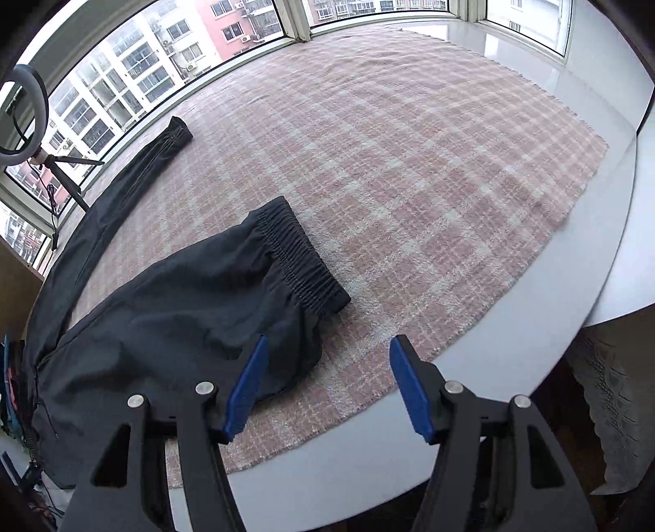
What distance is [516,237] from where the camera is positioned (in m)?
0.163

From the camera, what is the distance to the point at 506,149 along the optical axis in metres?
0.195

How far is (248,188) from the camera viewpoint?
238 millimetres

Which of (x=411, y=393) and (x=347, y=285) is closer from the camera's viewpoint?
(x=411, y=393)

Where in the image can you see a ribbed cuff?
(303, 262)

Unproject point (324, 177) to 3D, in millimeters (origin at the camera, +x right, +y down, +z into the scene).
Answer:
(-3, -90, 221)

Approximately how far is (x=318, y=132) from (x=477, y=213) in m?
0.187

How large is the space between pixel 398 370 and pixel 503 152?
0.252 meters

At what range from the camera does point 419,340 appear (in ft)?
0.509

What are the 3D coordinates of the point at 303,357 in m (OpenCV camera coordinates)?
(-0.016, 0.055, 0.160)

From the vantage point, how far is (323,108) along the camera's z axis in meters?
0.267

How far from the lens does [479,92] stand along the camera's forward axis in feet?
0.781

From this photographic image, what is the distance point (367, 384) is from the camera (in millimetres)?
152

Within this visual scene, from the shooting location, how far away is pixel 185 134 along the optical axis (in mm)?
311

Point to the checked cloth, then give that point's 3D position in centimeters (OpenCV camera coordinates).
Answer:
[409,172], at (7.4, -9.2, 20.4)

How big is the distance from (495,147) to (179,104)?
64.4 cm

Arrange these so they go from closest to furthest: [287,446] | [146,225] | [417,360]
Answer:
[417,360] < [287,446] < [146,225]

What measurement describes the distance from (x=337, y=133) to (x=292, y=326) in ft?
0.680

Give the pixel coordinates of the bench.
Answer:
(614, 262)

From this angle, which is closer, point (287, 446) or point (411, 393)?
point (411, 393)
